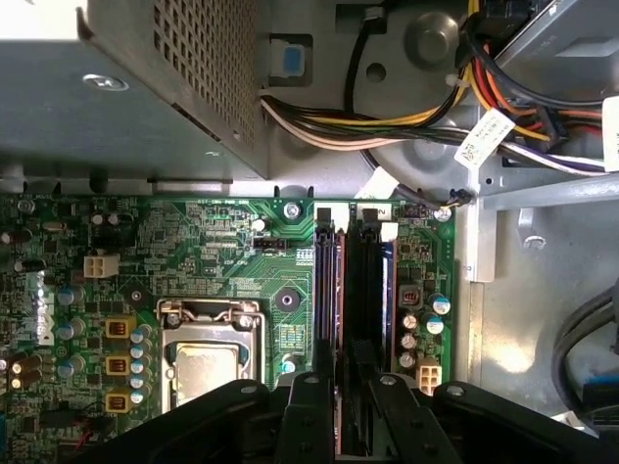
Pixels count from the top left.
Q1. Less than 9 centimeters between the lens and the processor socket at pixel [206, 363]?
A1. No

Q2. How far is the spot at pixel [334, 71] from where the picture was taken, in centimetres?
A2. Roughly 19.5 centimeters

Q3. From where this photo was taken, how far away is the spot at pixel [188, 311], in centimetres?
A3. Roughly 18.7 centimeters

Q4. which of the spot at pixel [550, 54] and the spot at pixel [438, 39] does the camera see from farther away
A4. The spot at pixel [438, 39]

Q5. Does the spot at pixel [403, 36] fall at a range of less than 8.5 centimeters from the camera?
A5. No

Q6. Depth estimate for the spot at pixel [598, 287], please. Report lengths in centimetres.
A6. Roughly 20.0 centimeters

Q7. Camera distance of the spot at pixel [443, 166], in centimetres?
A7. Roughly 19.6 centimeters

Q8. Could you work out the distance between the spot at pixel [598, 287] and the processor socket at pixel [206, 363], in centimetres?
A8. Roughly 20.5 centimeters

